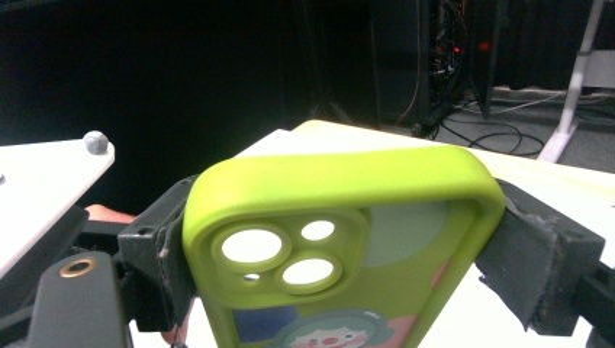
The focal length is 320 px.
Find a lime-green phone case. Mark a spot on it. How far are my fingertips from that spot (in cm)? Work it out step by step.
Where the fingertips would meet: at (331, 191), depth ≈ 11.2 cm
Lime-green phone case: at (335, 238), depth ≈ 7.4 cm
Forward = object depth − fingertip depth = 7.4 − 11.2 = -3.8 cm
Right of the fingertips ≈ -0.2 cm
Down from the fingertips ≈ 0.9 cm
Distance = √(forward² + right² + down²) = √((-3.8)² + (-0.2)² + 0.9²) = 3.9 cm
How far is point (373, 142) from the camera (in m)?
0.580
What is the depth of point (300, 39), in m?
1.491
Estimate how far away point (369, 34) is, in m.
1.430
